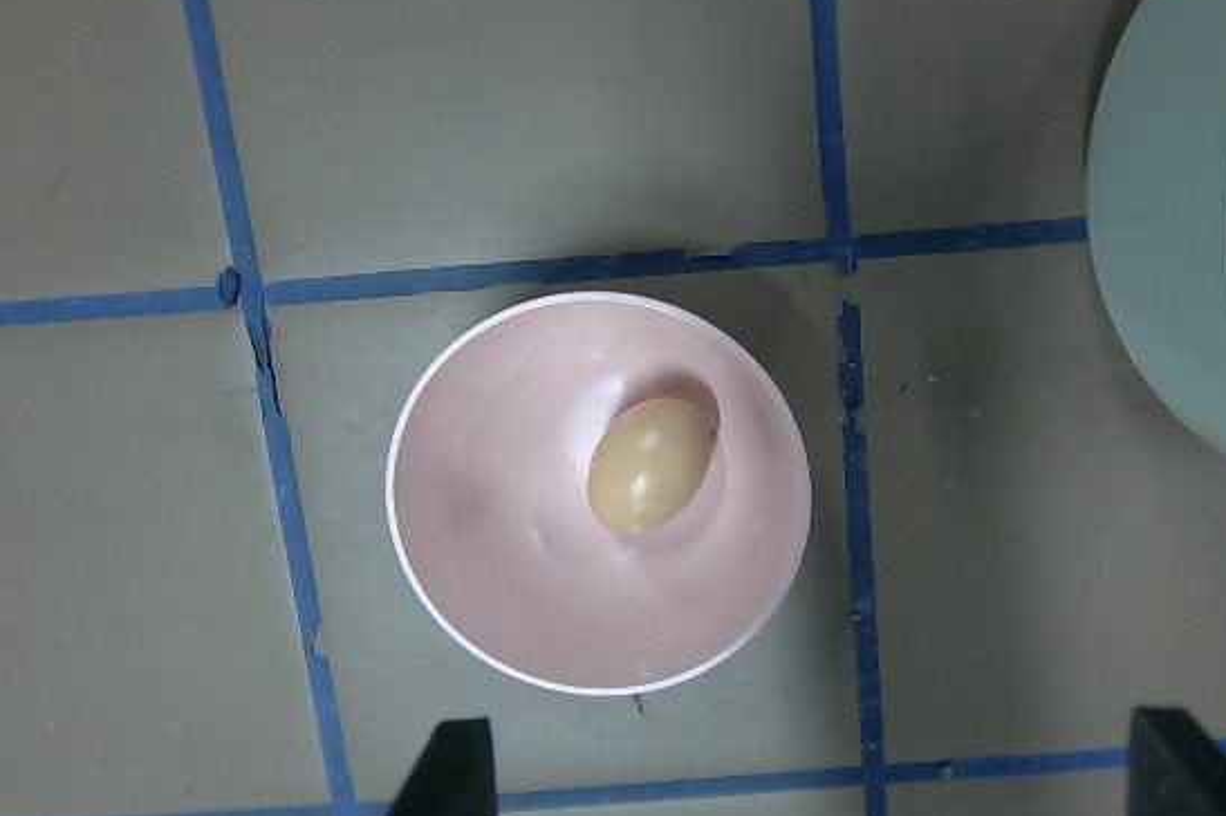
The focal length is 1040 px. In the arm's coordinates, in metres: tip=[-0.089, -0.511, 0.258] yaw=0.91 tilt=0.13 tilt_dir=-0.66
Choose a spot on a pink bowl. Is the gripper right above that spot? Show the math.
Pink bowl: pixel (570, 604)
Spot straight below the gripper: (757, 385)
Offset right in the image ≈ -0.070 m
Offset up in the image ≈ -0.080 m
Image right, in the arm's axes = (cos(yaw), sin(yaw)) = (cos(0.91), sin(0.91)) = (0.614, 0.790)
Image up, in the arm's axes = (-sin(yaw), cos(yaw)) = (-0.790, 0.614)
Move = offset right × image right + offset up × image up = -0.070 × (0.614, 0.790) + (-0.080) × (-0.790, 0.614) = (0.020, -0.104) m
Goal = tip + move = (-0.089, -0.511) + (0.020, -0.104) = (-0.069, -0.615) m
Length of the move = √(0.020² + (-0.104)²) = 0.106 m
Lined up (within 0.02 m)? 0.106 ≥ 0.02, so no
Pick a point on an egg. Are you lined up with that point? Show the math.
Egg: pixel (655, 451)
Spot straight below the gripper: (757, 385)
Offset right in the image ≈ -0.037 m
Offset up in the image ≈ -0.024 m
Image right, in the arm's axes = (cos(yaw), sin(yaw)) = (cos(0.91), sin(0.91)) = (0.614, 0.790)
Image up, in the arm's axes = (-sin(yaw), cos(yaw)) = (-0.790, 0.614)
Move = offset right × image right + offset up × image up = -0.037 × (0.614, 0.790) + (-0.024) × (-0.790, 0.614) = (-0.004, -0.044) m
Goal = tip + move = (-0.089, -0.511) + (-0.004, -0.044) = (-0.093, -0.555) m
Length of the move = √((-0.004)² + (-0.044)²) = 0.044 m
Lined up (within 0.02 m)? 0.044 ≥ 0.02, so no
